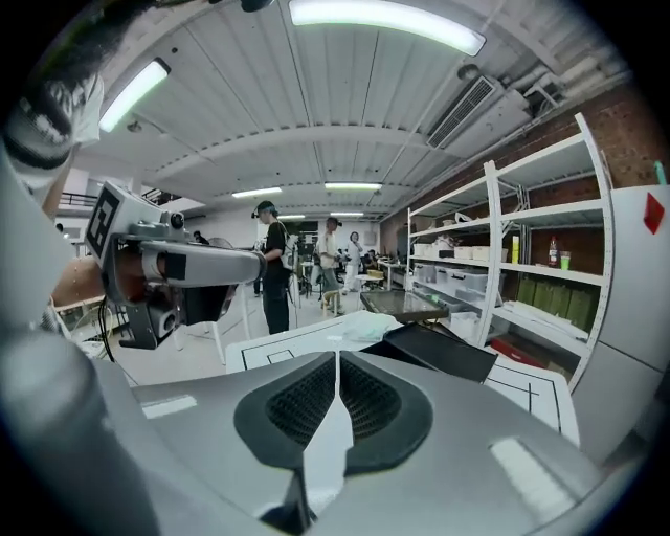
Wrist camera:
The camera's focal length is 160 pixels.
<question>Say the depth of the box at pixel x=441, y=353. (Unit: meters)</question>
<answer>Approximately 0.291 m</answer>
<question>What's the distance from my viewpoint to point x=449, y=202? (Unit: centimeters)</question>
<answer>Approximately 196.2 cm</answer>
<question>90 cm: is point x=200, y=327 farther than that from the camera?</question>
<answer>Yes</answer>
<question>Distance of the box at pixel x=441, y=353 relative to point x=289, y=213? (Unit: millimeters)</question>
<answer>Approximately 5492 mm</answer>
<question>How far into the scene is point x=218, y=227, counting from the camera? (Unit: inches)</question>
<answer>Approximately 174.3 in</answer>
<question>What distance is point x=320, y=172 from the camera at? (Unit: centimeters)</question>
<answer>Approximately 323.3 cm</answer>
